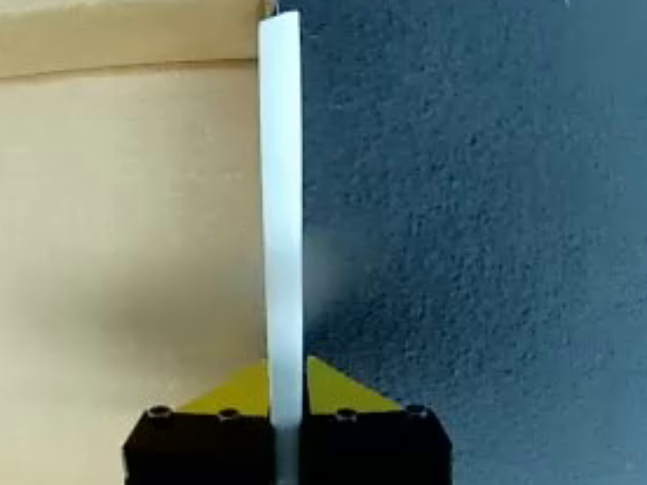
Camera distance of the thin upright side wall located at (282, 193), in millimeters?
around 67 millimeters
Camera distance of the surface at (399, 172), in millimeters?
around 106 millimeters
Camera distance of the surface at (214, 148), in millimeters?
around 102 millimeters
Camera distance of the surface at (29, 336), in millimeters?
around 108 millimeters
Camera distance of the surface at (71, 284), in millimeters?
around 105 millimeters
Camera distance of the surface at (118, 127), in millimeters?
around 98 millimeters
